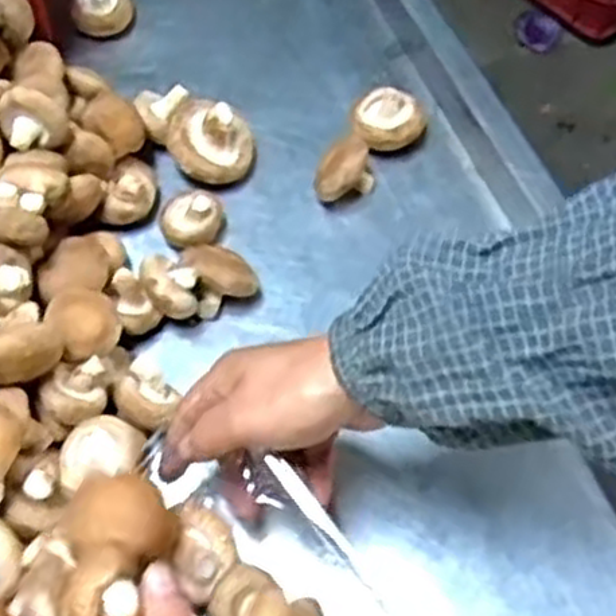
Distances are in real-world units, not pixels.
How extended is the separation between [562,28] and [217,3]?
1201mm

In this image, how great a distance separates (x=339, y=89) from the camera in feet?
2.402

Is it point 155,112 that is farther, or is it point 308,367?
point 155,112

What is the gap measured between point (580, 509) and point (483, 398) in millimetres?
205

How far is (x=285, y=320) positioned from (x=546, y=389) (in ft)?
0.852

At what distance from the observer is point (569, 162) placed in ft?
5.819

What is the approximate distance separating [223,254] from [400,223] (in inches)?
5.23

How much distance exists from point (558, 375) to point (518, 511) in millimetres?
193

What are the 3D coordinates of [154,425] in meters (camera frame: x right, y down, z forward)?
(-0.093, 0.071, 0.573)

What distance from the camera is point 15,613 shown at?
0.469 metres

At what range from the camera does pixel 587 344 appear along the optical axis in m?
0.395

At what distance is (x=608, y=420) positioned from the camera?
1.362 ft

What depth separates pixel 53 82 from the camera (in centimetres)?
63.8

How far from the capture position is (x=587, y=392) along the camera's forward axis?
0.414 metres

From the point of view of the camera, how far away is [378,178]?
690 millimetres

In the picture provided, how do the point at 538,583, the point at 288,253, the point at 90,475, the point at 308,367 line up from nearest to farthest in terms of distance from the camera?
1. the point at 308,367
2. the point at 90,475
3. the point at 538,583
4. the point at 288,253

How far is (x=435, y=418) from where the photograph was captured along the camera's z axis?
0.422m

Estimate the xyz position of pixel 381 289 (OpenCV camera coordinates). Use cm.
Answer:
(3.4, -0.9, 44.3)

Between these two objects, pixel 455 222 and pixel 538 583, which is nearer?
pixel 538 583

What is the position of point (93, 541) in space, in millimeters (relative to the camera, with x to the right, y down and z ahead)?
(-105, 114, 468)

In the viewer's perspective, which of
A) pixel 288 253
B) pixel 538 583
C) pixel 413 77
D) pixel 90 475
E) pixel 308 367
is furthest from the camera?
pixel 413 77

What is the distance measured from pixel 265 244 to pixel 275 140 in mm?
94

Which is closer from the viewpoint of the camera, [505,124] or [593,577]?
[593,577]
